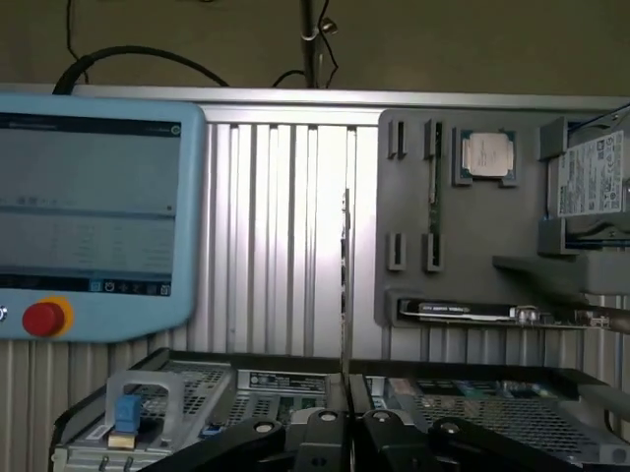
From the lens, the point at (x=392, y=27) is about one hundred twenty-seven centimetres away.
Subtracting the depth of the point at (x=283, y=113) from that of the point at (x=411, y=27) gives eighty-eight centimetres.
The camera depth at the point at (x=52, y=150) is thirty-six centimetres.
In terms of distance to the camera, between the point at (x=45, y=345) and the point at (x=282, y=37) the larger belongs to the point at (x=282, y=37).
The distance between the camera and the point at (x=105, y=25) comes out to one hundred twenty-seven centimetres.
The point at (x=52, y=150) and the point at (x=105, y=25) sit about one hundred nineteen centimetres from each other.
